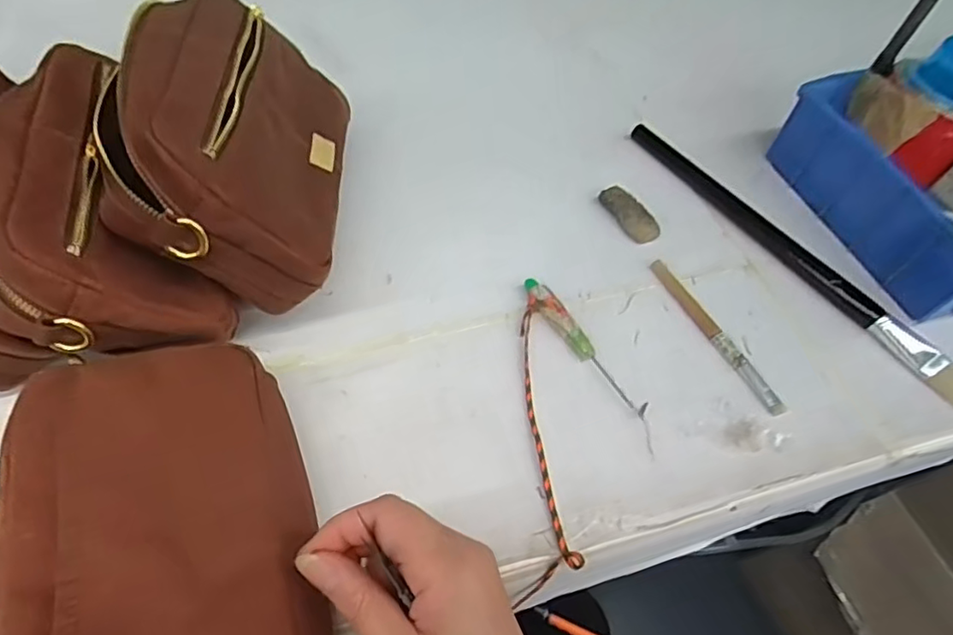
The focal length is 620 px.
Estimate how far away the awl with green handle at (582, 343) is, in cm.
39.0
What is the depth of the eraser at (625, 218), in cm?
45.5
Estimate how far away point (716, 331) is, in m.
0.400
